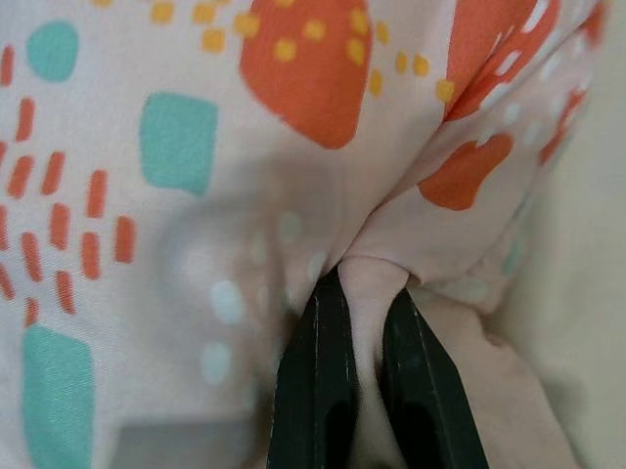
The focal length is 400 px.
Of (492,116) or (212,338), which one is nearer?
(212,338)

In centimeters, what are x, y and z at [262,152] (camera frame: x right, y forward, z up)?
(-0.8, 6.4, 1.2)

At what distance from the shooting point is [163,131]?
0.062 metres

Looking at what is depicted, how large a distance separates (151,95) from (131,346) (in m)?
0.042

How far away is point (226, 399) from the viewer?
0.238 ft

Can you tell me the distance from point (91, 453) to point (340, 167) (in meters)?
0.068

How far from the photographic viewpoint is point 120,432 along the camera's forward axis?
0.070 metres

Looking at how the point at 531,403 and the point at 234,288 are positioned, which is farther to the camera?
the point at 531,403

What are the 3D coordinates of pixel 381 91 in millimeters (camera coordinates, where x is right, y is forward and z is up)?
(13, 74, 26)

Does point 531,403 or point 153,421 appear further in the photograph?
point 531,403

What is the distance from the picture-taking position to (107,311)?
0.066 metres

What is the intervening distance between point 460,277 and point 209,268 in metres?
0.069

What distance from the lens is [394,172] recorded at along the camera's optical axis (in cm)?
8.3

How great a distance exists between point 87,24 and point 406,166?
63 mm

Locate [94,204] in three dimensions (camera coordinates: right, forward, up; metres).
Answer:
(-0.036, 0.064, 0.004)

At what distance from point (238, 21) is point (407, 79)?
0.035 m

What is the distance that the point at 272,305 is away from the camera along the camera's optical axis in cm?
7.6

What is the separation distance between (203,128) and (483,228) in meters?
0.074

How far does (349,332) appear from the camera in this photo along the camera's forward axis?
74mm

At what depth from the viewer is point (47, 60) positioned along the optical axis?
64 millimetres

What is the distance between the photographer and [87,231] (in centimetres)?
6.4
